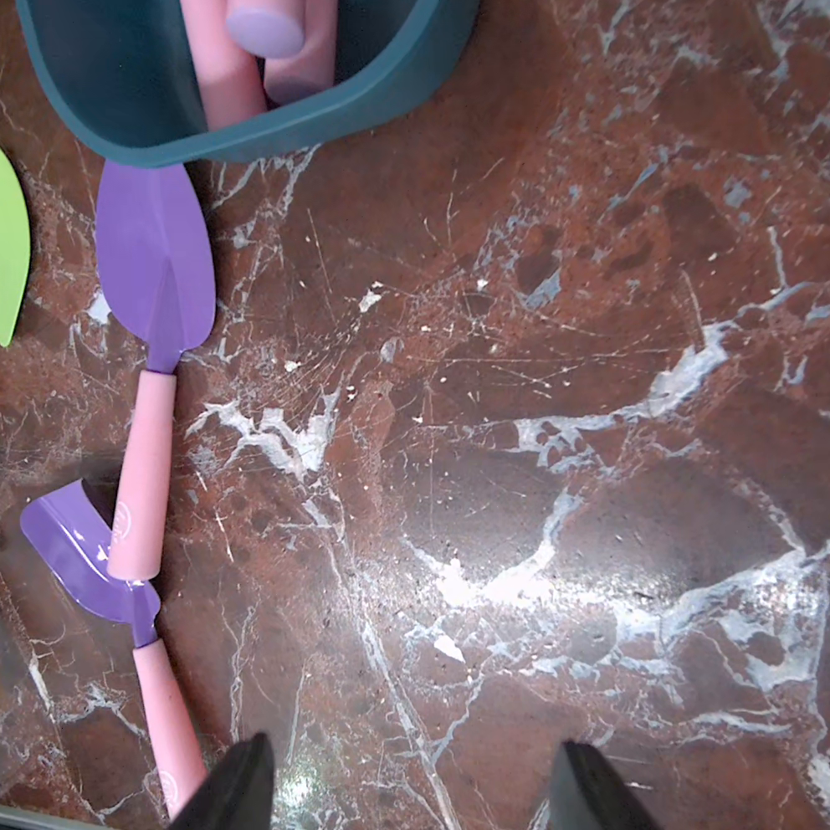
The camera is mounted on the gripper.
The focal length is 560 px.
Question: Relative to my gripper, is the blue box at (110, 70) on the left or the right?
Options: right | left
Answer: left

